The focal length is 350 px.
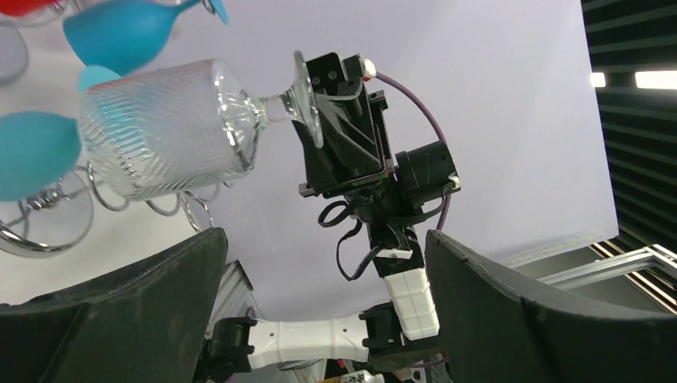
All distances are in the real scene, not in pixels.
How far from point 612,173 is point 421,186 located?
3.386 metres

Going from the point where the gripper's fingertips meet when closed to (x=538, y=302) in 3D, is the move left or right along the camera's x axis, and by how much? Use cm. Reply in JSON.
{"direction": "right", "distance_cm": 4.7}

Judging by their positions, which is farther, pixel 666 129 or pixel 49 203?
pixel 666 129

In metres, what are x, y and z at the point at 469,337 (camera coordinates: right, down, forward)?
(0.038, 0.040, 0.097)

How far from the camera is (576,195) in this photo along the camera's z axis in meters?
0.831

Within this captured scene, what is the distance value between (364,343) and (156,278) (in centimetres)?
50.4

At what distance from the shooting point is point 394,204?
1.203ft

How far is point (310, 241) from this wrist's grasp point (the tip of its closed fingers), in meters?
0.719

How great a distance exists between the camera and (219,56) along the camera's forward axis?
0.729 meters

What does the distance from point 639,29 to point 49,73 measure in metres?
2.899

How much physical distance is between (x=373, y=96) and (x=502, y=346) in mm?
273

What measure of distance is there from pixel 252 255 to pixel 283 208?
0.154 m

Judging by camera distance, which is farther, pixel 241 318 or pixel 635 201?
pixel 635 201

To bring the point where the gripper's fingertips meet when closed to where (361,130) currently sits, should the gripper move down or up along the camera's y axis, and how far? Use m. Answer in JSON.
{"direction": "up", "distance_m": 0.071}

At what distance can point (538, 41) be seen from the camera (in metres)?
0.721

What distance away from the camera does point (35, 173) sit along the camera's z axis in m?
0.343

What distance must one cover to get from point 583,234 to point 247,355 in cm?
84.7

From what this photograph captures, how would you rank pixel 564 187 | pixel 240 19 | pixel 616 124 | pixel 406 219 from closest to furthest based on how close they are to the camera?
pixel 406 219 < pixel 240 19 < pixel 564 187 < pixel 616 124

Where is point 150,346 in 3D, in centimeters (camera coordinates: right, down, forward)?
(-4.9, 3.9, 8.9)

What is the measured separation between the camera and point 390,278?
42.9cm

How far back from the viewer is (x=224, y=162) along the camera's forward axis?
0.578ft

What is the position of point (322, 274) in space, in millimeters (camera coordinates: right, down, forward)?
(-35, 203, 889)

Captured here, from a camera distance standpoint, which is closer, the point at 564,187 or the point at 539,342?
the point at 539,342

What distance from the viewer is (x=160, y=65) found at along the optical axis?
0.741 metres

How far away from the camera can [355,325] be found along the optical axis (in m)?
0.562

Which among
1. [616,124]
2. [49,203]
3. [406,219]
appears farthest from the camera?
[616,124]

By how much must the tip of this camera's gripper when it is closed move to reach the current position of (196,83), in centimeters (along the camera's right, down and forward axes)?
(-6.5, -7.3, 2.3)
